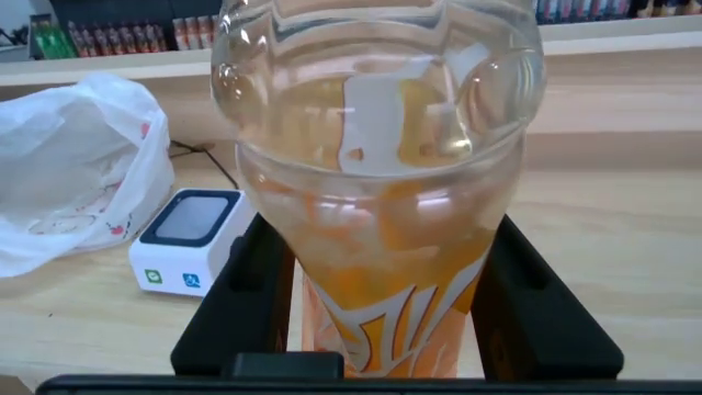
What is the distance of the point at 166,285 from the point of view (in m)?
0.381

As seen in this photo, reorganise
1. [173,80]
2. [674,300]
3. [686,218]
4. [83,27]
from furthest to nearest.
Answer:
1. [83,27]
2. [173,80]
3. [686,218]
4. [674,300]

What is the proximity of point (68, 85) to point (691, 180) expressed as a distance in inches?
40.15

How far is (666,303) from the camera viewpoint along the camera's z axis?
1.119 ft

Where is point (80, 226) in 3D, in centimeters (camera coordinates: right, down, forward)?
(-39.2, 4.4, 53.0)

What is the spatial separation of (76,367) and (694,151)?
84.9 centimetres

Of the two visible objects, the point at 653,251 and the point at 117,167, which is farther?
the point at 117,167

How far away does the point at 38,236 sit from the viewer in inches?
18.82

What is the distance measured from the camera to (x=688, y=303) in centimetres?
34.0

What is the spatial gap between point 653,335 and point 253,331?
0.392m

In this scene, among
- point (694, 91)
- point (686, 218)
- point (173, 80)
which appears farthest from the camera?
point (173, 80)

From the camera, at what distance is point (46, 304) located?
411 millimetres

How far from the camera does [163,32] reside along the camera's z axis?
1.999m

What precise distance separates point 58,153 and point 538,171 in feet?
2.611

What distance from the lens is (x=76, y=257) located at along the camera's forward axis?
0.473 metres

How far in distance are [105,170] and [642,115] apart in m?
0.948

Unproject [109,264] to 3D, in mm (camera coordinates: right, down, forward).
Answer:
(-300, 86, 455)

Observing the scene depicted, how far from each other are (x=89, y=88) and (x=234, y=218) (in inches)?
13.73

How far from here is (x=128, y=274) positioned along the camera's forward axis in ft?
1.430

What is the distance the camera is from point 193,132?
754 mm

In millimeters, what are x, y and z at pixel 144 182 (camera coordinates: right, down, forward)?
(-272, -19, 483)

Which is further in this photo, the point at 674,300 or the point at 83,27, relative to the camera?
the point at 83,27

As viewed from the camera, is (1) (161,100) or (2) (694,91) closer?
(2) (694,91)
